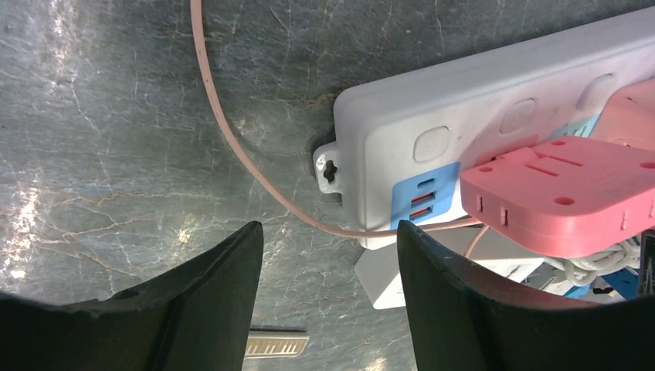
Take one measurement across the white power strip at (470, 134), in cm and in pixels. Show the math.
True span ≈ 13.8 cm
Edges: (318, 176), (607, 98)
Span in pixels = sqrt((607 - 318)^2 + (176 - 98)^2) = 299 px
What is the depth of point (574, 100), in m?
0.14
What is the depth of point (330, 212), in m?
0.18
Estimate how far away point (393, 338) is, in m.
0.36
